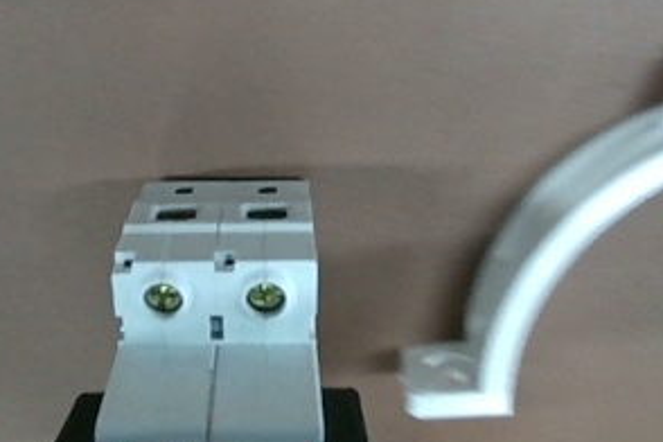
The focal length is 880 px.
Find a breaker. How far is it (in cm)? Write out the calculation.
Location: (210, 420)
Edge pixels: (99, 419), (320, 411)
Size in the image = sqrt((320 - 99)**2 + (419 - 411)**2) = 221 px
Physical size ~ 3.5 cm
Depth = focal length * physical size / size in the image = 880 * 3.5 / 221 = 13.9 cm
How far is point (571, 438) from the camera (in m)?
0.211
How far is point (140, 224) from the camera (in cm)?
16.3
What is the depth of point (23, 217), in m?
0.198
